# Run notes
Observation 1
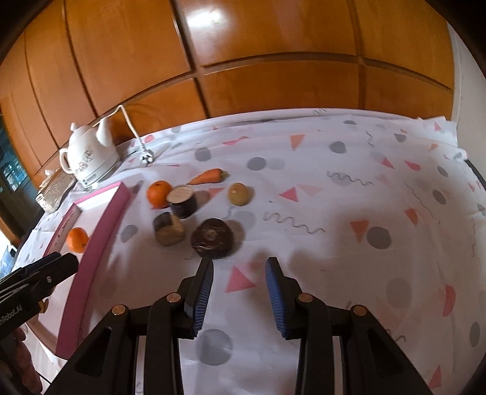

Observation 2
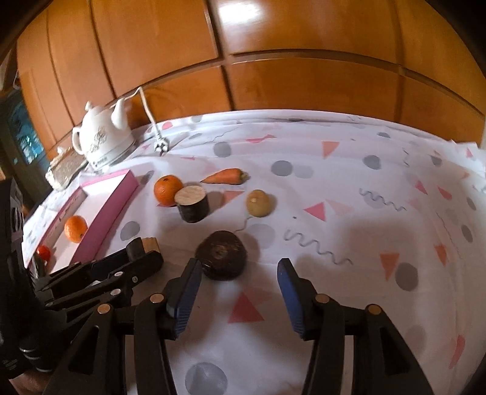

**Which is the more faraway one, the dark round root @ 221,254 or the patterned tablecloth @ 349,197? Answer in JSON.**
{"answer": "patterned tablecloth"}

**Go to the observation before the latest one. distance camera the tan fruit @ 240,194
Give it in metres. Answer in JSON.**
{"answer_m": 0.221}

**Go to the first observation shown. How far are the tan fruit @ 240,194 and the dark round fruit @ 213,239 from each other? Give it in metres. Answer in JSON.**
{"answer_m": 0.071}

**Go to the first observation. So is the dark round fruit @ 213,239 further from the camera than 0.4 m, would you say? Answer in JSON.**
{"answer": false}

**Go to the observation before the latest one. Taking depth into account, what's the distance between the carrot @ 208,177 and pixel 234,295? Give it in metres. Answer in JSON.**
{"answer_m": 0.172}

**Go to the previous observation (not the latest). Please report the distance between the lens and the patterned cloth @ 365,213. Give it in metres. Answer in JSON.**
{"answer_m": 0.180}

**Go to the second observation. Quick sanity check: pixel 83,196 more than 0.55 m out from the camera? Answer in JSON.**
{"answer": false}

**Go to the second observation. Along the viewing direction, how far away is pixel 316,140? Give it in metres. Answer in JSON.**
{"answer_m": 0.237}

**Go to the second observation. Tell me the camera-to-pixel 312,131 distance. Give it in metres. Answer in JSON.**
{"answer_m": 0.298}

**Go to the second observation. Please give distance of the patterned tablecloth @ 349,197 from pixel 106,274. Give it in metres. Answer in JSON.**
{"answer_m": 0.271}

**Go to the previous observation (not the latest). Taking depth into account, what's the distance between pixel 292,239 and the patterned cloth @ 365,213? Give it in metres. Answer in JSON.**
{"answer_m": 0.095}

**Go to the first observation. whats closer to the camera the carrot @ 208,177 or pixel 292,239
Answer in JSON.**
{"answer": "pixel 292,239"}

